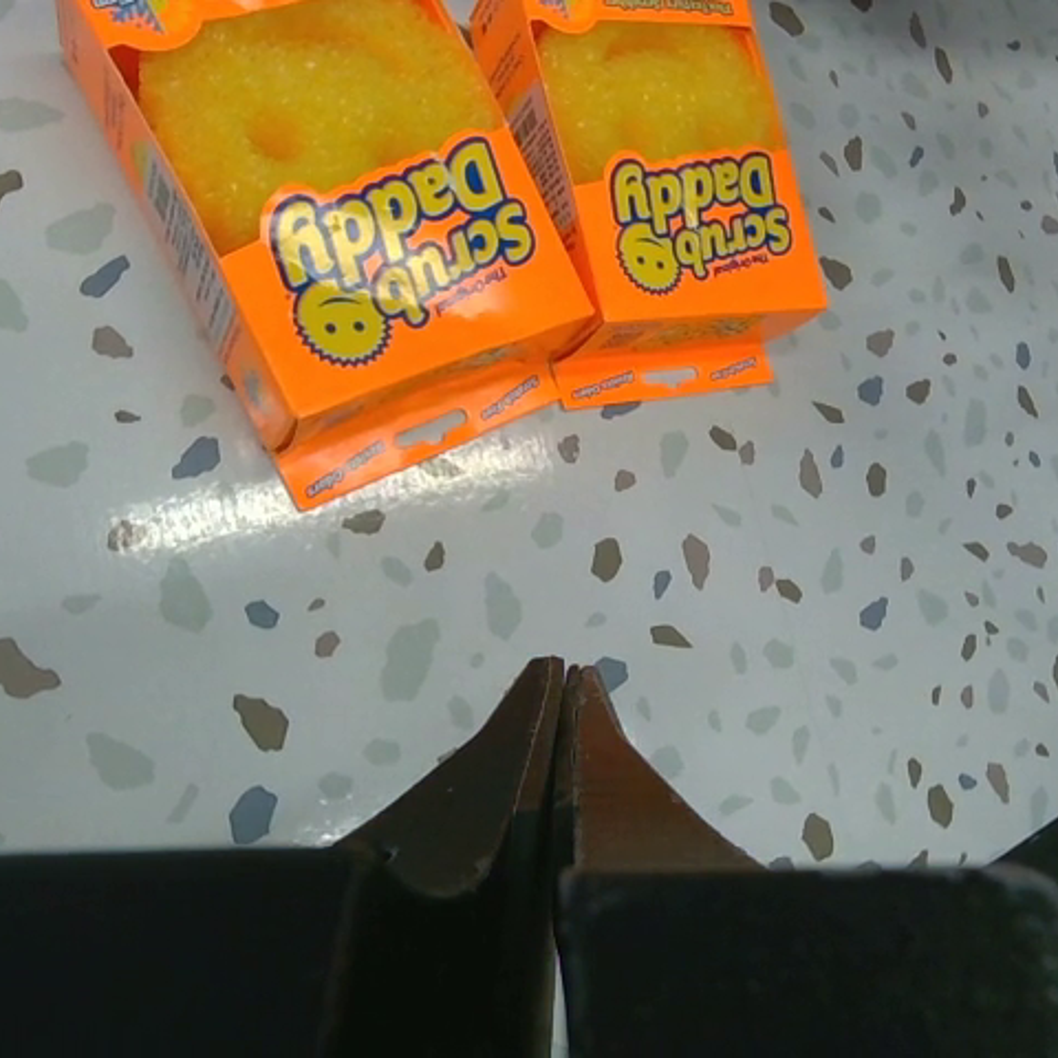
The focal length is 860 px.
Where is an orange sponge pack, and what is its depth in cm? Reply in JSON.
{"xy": [325, 166], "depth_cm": 23.8}
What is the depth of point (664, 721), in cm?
31.2
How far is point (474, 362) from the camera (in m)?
0.267
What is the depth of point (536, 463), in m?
0.303
